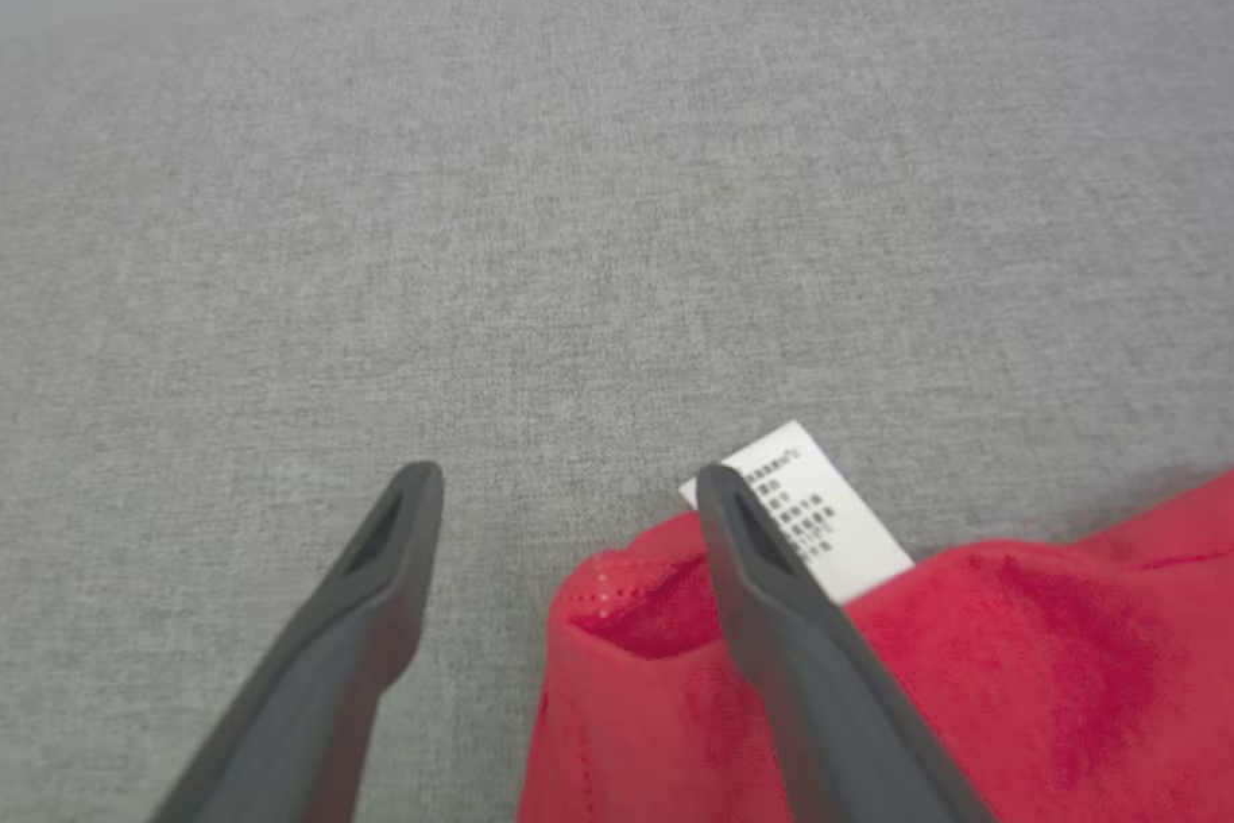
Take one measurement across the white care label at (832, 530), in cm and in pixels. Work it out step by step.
Real span ≈ 3.2 cm
Edge pixels: (759, 439), (876, 585)
Span in pixels = sqrt((876 - 759)^2 + (585 - 439)^2) = 187 px
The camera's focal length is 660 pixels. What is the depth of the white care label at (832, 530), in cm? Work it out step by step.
Distance = focal length * real span / span in pixels = 660 * 3.2 / 187 = 11.3 cm
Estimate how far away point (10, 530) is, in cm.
14.4
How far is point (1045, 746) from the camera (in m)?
0.099
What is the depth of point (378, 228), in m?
0.167
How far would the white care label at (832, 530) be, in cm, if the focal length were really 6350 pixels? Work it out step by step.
Distance = focal length * real span / span in pixels = 6350 * 3.2 / 187 = 108.7 cm
